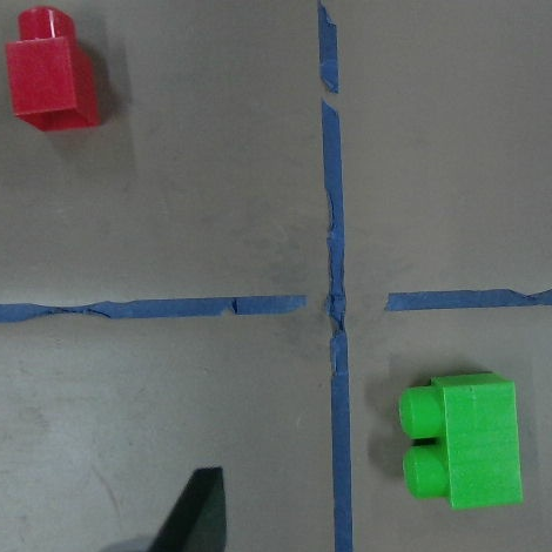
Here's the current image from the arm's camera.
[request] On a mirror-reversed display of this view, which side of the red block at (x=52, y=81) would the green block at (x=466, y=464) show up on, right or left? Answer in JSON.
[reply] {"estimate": "left"}
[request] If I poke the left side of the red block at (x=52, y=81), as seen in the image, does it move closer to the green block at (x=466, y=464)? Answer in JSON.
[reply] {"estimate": "yes"}
